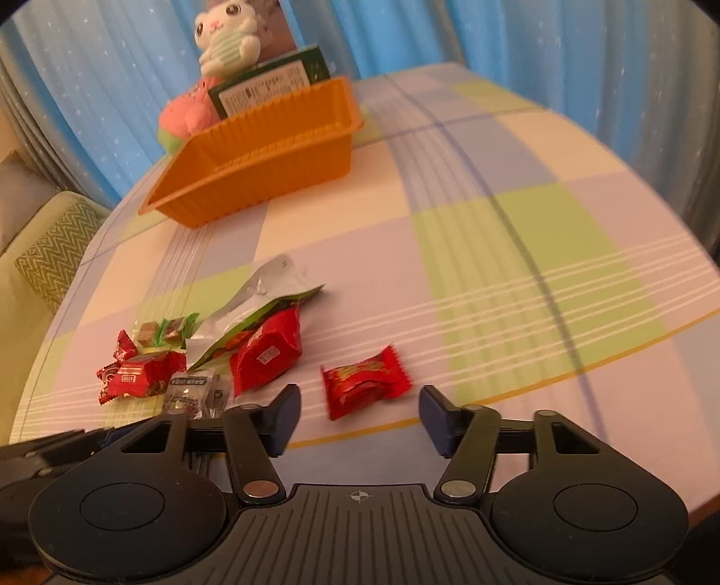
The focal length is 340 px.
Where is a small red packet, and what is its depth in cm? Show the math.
Position in the image: (353, 386)
Opposite edges: (326, 394), (403, 369)
Size in pixels = sqrt((403 - 326)**2 + (394 - 369)**2) = 81 px
Physical size ~ 4.4 cm
Depth = focal length * physical size / size in pixels = 340 * 4.4 / 81 = 18.5 cm
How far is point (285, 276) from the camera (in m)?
0.252
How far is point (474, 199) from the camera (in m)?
0.267
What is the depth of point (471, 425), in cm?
8.4
